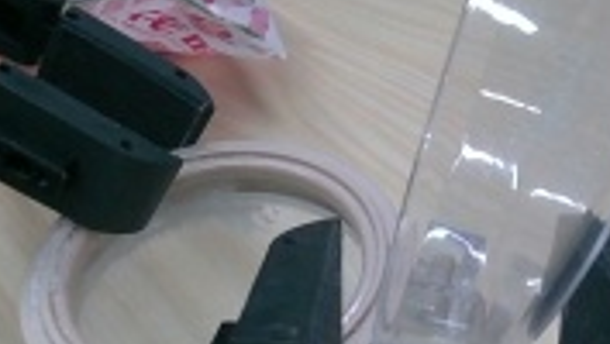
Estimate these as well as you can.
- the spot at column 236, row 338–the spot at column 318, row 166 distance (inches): 4.0
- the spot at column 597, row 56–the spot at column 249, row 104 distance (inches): 11.3
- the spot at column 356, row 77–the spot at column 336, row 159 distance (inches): 8.0
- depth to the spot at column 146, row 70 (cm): 18.5
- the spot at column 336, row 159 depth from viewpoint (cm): 17.7
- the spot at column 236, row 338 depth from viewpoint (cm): 7.6
